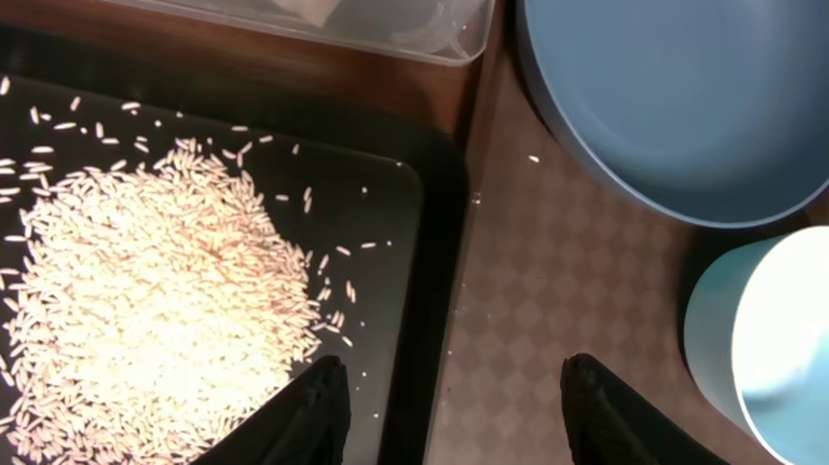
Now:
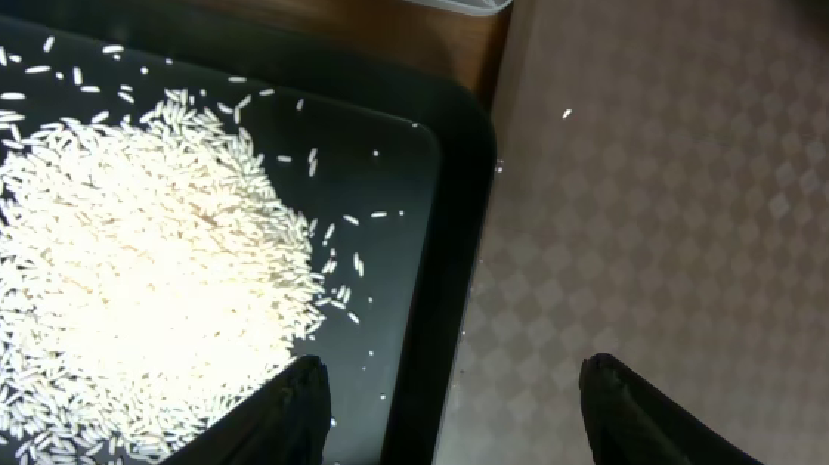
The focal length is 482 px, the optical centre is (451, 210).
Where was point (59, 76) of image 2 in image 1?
[83, 130]
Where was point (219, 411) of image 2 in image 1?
[223, 432]
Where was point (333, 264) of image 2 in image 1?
[327, 292]
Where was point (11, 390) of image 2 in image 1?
[32, 416]
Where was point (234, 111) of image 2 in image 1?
[237, 156]
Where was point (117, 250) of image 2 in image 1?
[131, 284]
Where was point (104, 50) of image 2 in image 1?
[122, 107]
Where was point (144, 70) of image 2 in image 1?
[157, 123]
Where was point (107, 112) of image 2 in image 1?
[124, 161]
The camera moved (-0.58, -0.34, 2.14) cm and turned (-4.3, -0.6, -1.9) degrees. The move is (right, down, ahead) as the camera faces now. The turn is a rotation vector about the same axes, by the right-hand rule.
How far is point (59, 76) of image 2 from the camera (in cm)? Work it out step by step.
In image 1: (83, 130)
Lens distortion: small
Corrected for the turn = (83, 130) rotated by (4.3, 0.6, 1.9) degrees = (88, 81)
Disparity in x = 88 - 59 = 29 px
Pixels from centre = 88 - 451 = -363 px
Depth = (focal length * move right - pixels from centre * move ahead) / disparity = (482 * (-0.58) - (-363) * 2.14) / 29 = (-279.56 - (-776.82)) / 29 = 497.26 / 29 = 17.1 cm
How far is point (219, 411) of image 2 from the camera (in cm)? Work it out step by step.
In image 1: (223, 432)
Lens distortion: small
Corrected for the turn = (223, 432) rotated by (4.3, 0.6, 1.9) degrees = (230, 381)
Disparity in y = 381 - 411 = -30 px
Pixels from centre = 381 - 210 = 171 px
Depth = (focal length * move down - pixels from centre * move ahead) / disparity = (482 * (-0.34) - 171 * 2.14) / (-30) = (-163.88 - 365.94) / (-30) = -529.82 / (-30) = 17.7 cm
